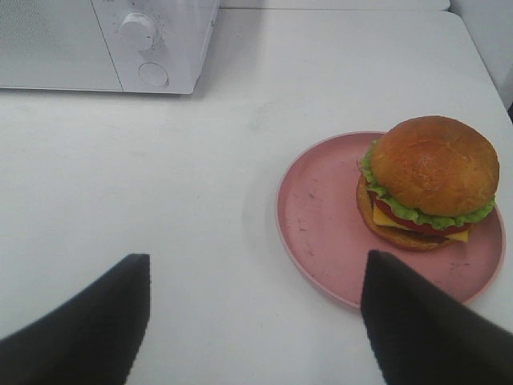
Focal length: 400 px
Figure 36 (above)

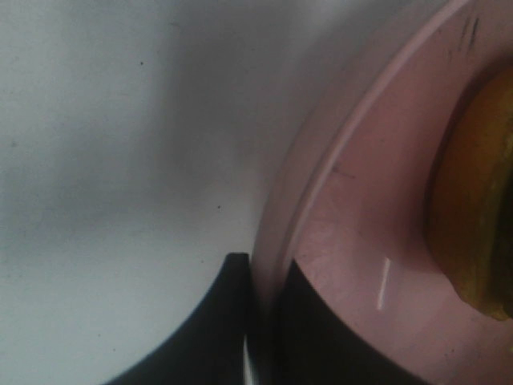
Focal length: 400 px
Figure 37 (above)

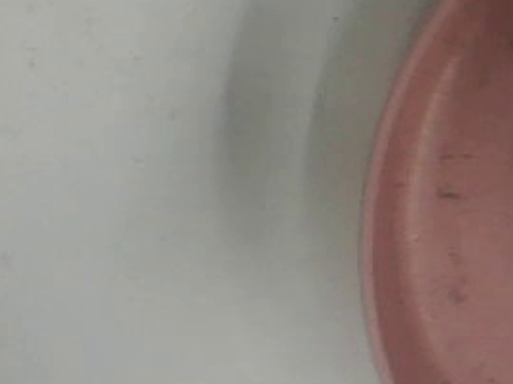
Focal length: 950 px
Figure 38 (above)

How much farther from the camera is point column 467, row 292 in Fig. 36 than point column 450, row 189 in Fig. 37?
18.3 centimetres
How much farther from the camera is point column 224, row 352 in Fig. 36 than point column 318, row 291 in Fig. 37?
18.8 centimetres
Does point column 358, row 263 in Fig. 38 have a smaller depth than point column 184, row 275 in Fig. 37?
nope
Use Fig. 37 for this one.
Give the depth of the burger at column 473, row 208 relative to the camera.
12.8 centimetres
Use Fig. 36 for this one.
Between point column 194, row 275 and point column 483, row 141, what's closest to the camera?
point column 483, row 141
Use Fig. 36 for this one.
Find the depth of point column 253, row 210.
40.4 centimetres
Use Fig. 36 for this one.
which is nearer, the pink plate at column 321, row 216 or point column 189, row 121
the pink plate at column 321, row 216
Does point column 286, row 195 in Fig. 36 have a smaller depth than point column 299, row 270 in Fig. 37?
nope
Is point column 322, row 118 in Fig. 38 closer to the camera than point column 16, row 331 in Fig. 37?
nope
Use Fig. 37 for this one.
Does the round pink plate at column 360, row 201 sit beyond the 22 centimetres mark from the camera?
nope
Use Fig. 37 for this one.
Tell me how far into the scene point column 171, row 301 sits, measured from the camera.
16.4 centimetres
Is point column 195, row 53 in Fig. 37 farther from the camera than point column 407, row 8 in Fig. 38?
nope
